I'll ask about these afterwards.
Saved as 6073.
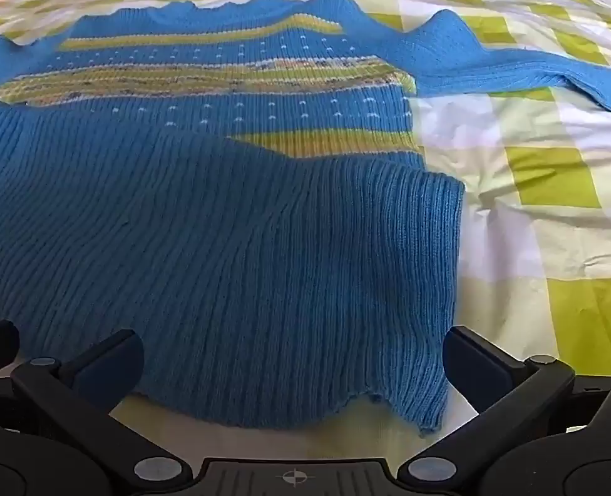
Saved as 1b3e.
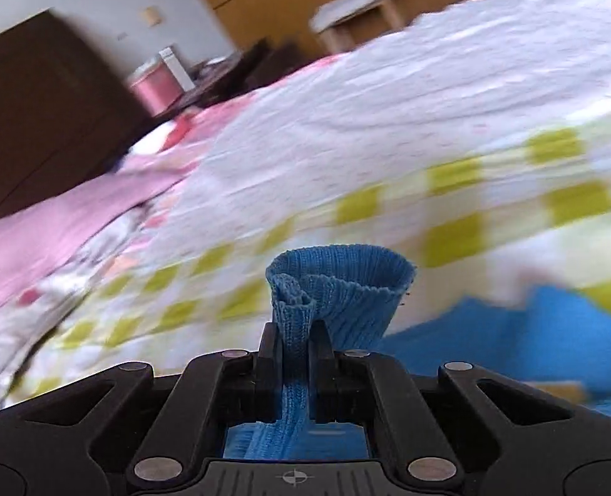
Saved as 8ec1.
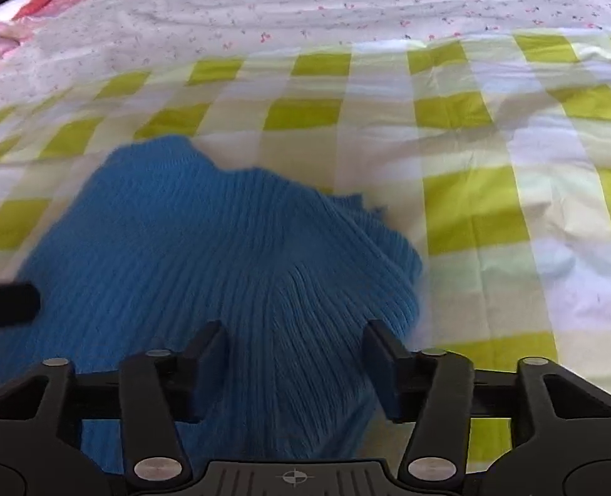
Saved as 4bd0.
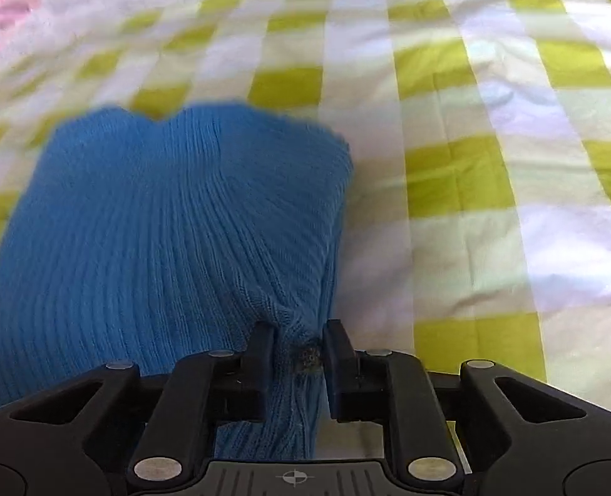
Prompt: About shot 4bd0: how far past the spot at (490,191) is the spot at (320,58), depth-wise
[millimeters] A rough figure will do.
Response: 121 millimetres.

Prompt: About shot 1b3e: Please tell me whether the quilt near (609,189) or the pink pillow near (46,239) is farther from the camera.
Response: The pink pillow.

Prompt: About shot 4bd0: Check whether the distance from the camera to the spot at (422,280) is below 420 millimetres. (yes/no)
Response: Yes.

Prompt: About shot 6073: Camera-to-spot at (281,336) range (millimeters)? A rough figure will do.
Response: 185 millimetres.

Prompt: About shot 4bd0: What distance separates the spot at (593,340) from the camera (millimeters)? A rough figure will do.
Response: 170 millimetres.

